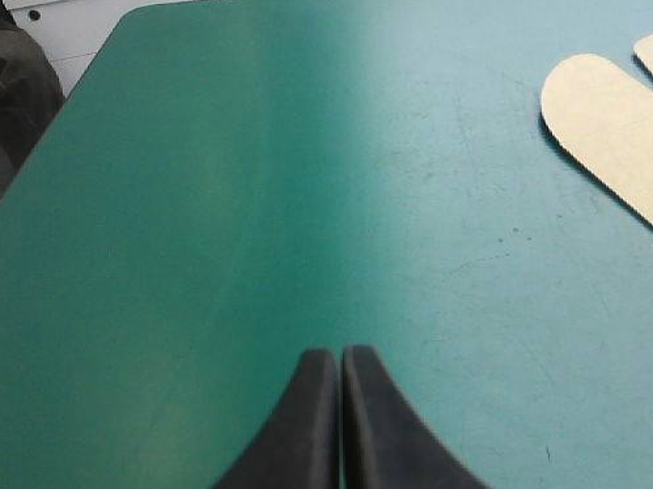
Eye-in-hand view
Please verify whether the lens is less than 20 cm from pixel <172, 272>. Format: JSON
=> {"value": false}
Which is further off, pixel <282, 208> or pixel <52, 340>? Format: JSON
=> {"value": "pixel <282, 208>"}
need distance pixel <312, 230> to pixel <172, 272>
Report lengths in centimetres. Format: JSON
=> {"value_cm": 9.2}
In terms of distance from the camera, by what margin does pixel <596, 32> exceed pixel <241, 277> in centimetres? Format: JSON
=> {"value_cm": 17.0}
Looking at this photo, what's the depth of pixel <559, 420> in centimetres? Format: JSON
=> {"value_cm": 29.6}
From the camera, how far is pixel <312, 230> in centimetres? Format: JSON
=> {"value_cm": 42.0}
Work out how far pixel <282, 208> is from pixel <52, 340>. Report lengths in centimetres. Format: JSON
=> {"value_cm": 16.2}
